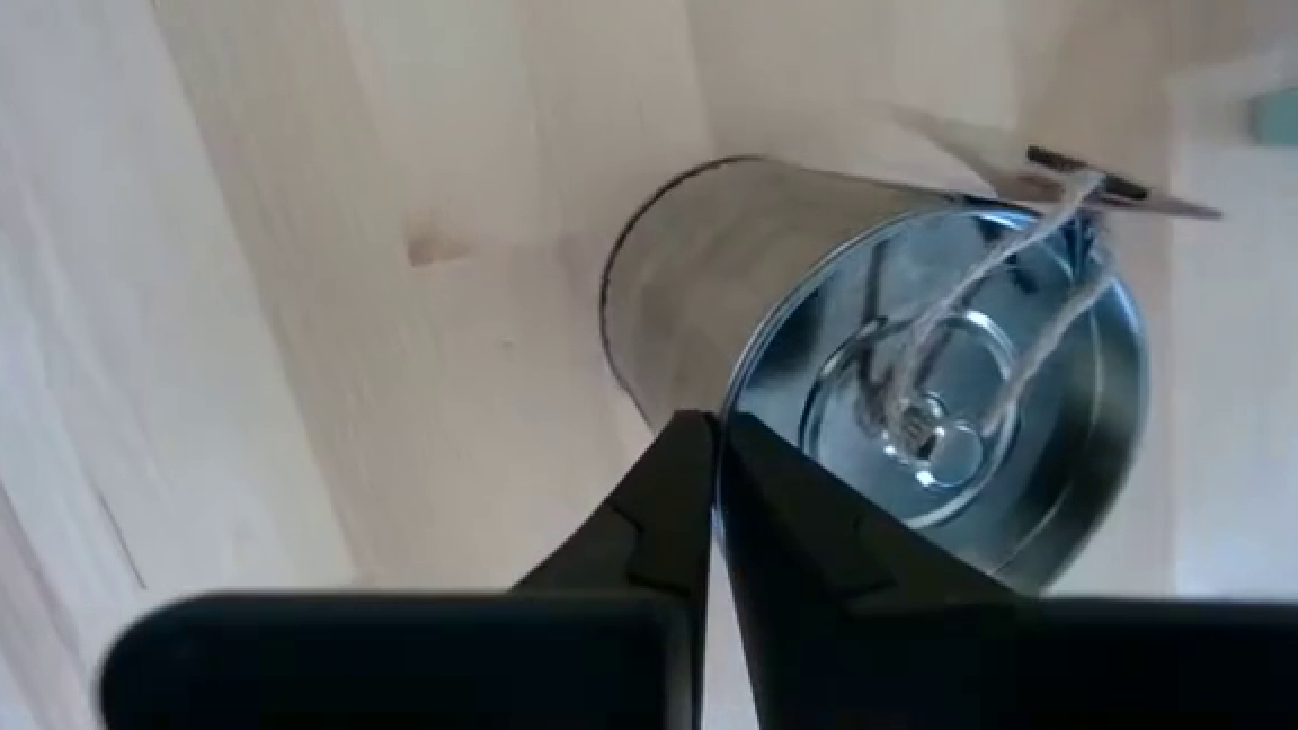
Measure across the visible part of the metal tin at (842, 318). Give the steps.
Physical span: about 13.3 cm
Edge pixels: (630, 223), (1131, 448)
Span in the image = sqrt((1131 - 630)^2 + (448 - 223)^2) = 549 px
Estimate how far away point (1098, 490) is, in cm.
14.1
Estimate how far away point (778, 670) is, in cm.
7.8
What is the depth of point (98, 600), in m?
0.237
